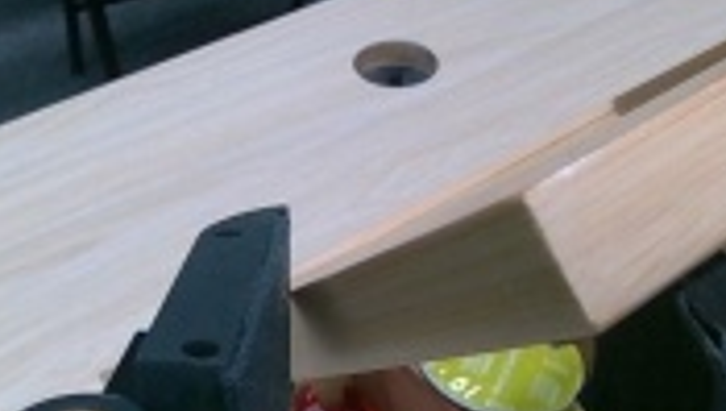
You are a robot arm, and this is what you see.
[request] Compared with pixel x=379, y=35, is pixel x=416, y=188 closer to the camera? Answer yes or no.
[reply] Yes.
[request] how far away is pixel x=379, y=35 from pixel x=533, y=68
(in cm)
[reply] Somewhere around 9.7cm.
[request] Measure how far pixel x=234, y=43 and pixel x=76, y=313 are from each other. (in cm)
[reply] It comes to 22.2cm.
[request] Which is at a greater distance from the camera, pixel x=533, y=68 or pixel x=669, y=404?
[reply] Pixel x=533, y=68 is deeper.
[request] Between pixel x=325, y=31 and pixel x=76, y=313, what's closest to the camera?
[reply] Going with pixel x=76, y=313.
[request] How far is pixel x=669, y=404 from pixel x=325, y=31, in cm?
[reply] It comes to 49.9cm.
